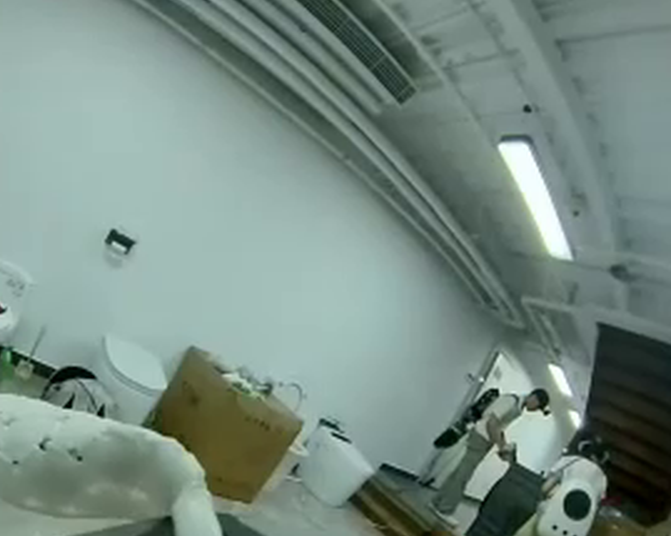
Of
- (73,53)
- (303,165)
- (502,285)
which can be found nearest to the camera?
(73,53)

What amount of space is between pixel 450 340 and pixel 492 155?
227.2 centimetres

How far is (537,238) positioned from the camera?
11.521 feet

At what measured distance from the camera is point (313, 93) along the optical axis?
2.497 m

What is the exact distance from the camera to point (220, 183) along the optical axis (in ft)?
8.263

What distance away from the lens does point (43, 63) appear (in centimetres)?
171.9

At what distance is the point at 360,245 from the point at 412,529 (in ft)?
8.573

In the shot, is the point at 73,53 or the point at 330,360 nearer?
the point at 73,53

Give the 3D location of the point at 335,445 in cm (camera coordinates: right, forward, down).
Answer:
(6.5, 311.8, 152.1)

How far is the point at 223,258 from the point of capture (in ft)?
8.485

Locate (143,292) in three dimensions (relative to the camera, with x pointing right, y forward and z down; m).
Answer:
(-1.239, 2.245, 0.136)

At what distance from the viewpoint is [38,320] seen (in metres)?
1.813

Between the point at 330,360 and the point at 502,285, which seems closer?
the point at 330,360

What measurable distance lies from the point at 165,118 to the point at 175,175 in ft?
1.252

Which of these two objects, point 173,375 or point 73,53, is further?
point 173,375

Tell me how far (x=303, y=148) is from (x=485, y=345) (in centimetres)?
352.7

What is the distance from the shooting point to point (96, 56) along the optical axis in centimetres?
191.4

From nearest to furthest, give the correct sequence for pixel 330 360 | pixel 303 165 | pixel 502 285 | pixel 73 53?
pixel 73 53, pixel 303 165, pixel 330 360, pixel 502 285

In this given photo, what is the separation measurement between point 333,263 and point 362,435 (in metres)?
1.876

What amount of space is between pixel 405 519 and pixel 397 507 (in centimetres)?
13.7

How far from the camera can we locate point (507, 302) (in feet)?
13.914

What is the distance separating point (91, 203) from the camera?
1.985m

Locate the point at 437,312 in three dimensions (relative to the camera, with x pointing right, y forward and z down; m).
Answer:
(1.104, 4.206, 0.458)
